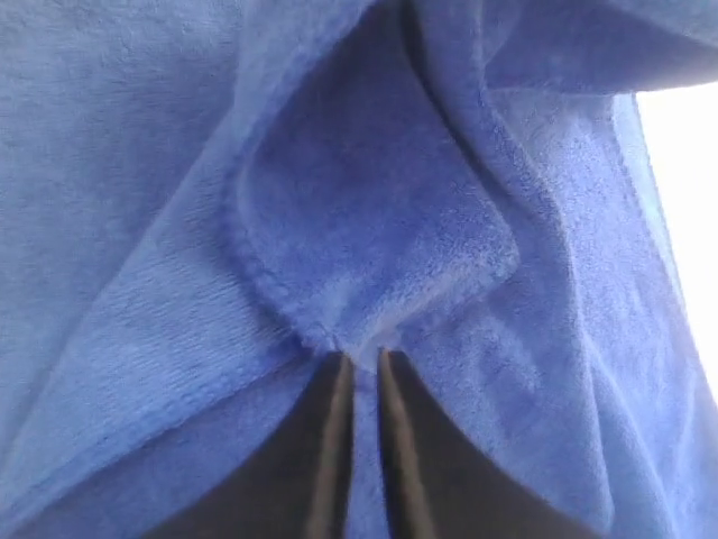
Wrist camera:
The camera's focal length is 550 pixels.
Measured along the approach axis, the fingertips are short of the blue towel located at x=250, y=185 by 5.0 centimetres.
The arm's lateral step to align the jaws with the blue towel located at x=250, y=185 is 3.1 centimetres to the left.
